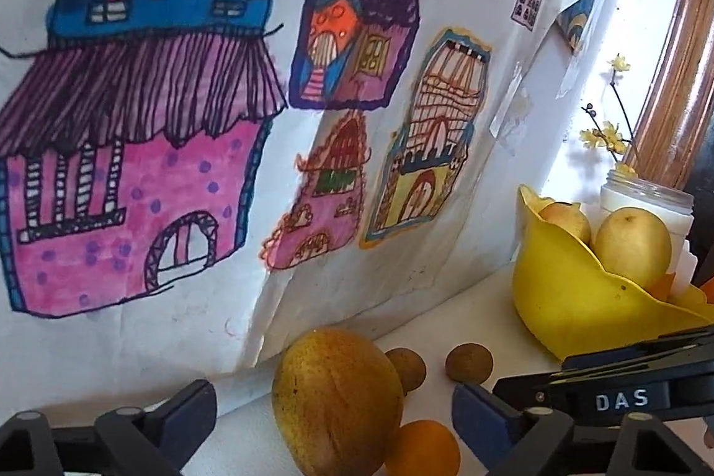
A crop window is centered on the brownish-yellow fruit seen at [338, 393]. To re-center it on the brown fruit seen at [469, 362], which way should it slide, left or right?

right

If a spotlight sweeping sideways lit the brown fruit seen at [469, 362] first and then the brownish-yellow fruit seen at [338, 393], which way was it moving, left or right?

left

